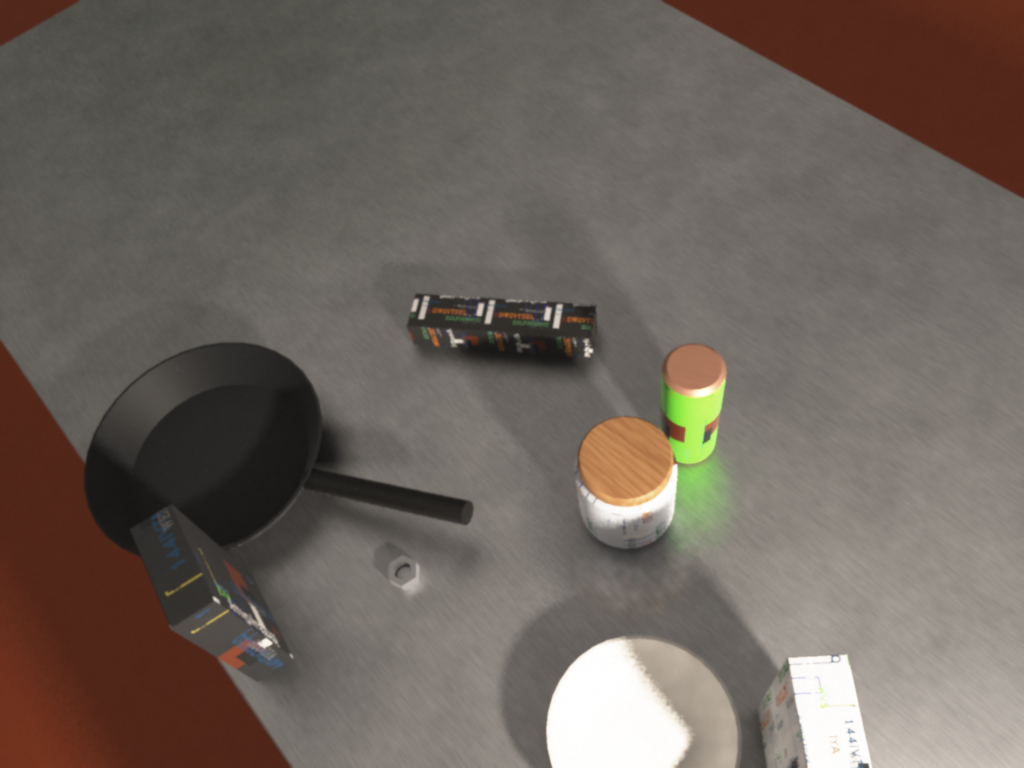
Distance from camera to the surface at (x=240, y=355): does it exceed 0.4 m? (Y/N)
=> Y
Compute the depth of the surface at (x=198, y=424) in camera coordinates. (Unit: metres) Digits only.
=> 0.926
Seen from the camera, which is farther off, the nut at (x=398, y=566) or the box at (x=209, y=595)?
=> nut
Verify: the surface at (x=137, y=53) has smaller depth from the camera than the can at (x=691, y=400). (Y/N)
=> N
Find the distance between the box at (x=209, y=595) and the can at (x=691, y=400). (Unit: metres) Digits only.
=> 0.406
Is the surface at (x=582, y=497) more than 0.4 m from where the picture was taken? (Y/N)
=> Y
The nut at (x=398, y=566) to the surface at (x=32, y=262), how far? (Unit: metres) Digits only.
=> 0.640
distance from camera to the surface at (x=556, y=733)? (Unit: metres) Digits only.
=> 0.701
